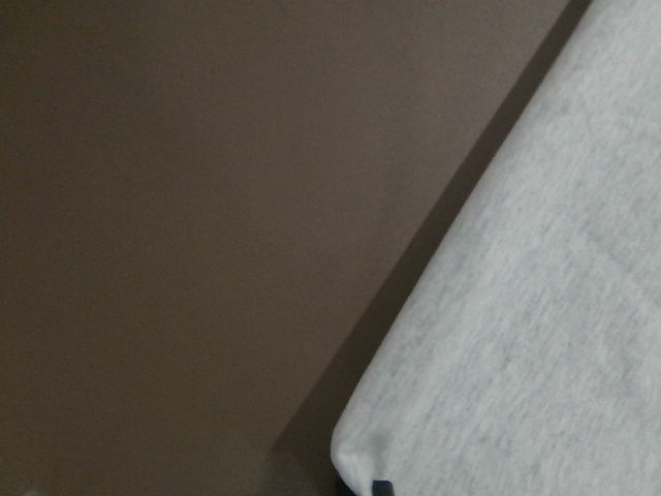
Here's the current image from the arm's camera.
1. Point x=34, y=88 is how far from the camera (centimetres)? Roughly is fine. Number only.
13
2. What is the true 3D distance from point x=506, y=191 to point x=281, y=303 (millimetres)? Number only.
85
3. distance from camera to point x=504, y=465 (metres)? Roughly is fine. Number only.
0.15
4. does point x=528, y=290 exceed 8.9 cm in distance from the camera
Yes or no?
Yes.
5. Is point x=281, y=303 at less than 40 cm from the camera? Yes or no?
Yes.
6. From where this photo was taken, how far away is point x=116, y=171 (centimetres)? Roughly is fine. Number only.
14
